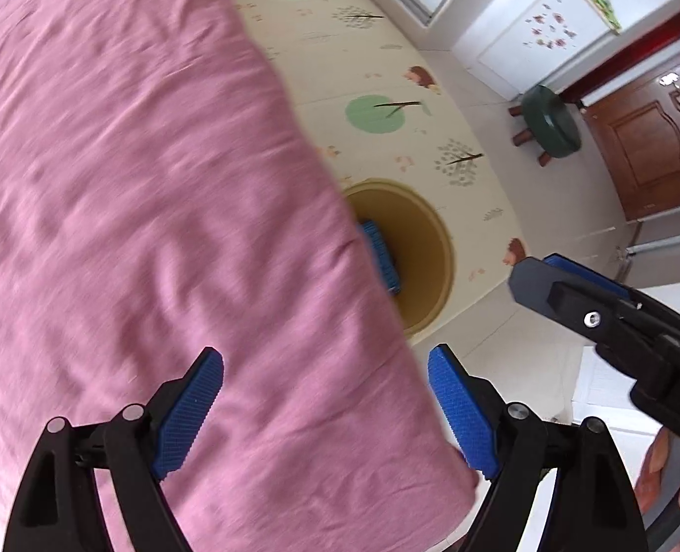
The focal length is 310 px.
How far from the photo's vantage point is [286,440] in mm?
184

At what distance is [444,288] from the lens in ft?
1.813

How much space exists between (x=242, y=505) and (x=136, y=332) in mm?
145

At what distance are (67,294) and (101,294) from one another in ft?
0.109

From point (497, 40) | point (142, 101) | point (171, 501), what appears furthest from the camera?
point (497, 40)

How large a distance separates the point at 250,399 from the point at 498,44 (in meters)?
1.446

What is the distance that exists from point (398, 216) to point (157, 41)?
1.759 ft

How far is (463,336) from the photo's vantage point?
88.3 centimetres

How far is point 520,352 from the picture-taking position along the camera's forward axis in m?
0.963

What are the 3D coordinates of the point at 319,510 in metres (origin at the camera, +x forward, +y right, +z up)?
(0.181, -0.013, -0.179)

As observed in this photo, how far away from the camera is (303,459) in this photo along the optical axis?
186 mm

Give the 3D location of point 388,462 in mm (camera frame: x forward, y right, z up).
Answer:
(206, 40, -148)

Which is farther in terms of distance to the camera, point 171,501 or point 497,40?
point 497,40

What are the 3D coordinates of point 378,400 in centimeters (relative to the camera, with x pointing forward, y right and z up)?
(21.3, 2.9, -9.2)

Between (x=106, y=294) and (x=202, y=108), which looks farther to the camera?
(x=202, y=108)

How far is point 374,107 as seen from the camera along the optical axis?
2.870 ft

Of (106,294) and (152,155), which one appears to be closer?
(106,294)

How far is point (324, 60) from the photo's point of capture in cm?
84.6

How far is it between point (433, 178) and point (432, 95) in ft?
1.248

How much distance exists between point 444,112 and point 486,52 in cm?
43.5

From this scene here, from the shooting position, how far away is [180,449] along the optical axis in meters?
0.072

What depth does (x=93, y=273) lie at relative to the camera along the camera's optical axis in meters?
0.166

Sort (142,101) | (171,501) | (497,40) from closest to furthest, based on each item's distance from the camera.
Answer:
1. (171,501)
2. (142,101)
3. (497,40)
